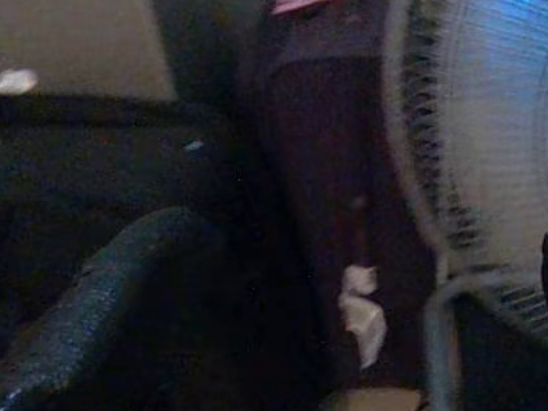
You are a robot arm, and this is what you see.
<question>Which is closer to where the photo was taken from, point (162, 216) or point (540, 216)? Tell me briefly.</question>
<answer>Point (162, 216), I think.</answer>
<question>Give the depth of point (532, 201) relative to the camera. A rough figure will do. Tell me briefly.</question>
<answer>Roughly 347 millimeters.</answer>
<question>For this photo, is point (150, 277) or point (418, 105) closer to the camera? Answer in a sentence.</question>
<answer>Point (150, 277) is closer to the camera.</answer>
